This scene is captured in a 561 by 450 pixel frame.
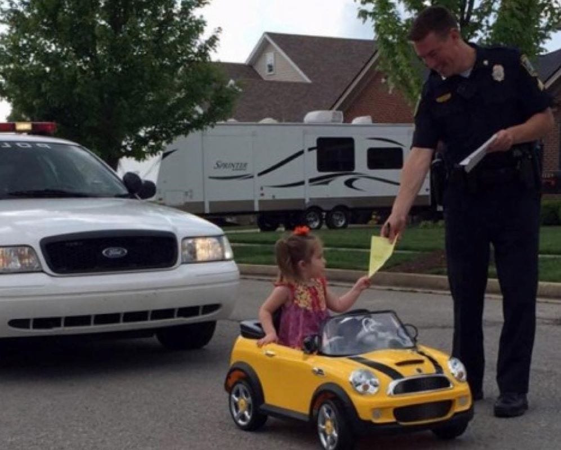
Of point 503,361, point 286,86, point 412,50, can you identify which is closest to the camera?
point 503,361

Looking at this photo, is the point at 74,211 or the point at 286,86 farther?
the point at 286,86

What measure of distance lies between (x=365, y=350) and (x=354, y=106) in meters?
33.6

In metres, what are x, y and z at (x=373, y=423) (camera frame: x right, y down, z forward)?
(0.40, 0.86, 4.98)

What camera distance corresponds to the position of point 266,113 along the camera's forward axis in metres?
45.1

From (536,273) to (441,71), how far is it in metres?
1.15

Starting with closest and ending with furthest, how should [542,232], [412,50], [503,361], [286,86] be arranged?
[503,361]
[412,50]
[542,232]
[286,86]

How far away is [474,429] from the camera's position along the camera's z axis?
18.6 ft

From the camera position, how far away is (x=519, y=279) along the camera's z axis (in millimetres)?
5918

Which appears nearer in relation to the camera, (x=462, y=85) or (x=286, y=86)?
(x=462, y=85)

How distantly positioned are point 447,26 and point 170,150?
901 inches

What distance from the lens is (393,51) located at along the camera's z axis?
16.5 metres

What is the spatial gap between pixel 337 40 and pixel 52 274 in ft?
159

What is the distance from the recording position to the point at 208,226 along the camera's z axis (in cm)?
805

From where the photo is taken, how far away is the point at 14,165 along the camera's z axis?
8.66 meters

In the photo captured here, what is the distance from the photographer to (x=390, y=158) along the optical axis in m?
32.1

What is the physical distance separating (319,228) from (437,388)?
25714 mm

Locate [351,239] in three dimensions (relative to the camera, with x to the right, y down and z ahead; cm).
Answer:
(124, 25, 2008)

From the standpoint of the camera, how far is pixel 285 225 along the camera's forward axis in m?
31.4

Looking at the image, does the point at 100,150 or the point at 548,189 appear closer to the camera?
the point at 100,150

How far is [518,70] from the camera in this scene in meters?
5.84

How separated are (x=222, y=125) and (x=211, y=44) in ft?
35.3

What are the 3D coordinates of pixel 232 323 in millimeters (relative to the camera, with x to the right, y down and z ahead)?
(-417, 855, 10039)
